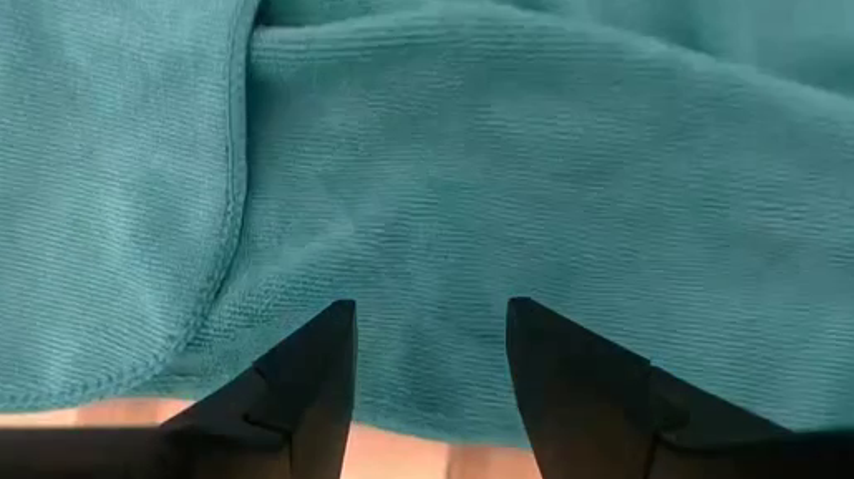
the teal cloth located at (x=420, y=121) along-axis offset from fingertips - 0.024 m
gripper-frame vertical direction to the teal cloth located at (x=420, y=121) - up
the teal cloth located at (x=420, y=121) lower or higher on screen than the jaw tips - higher
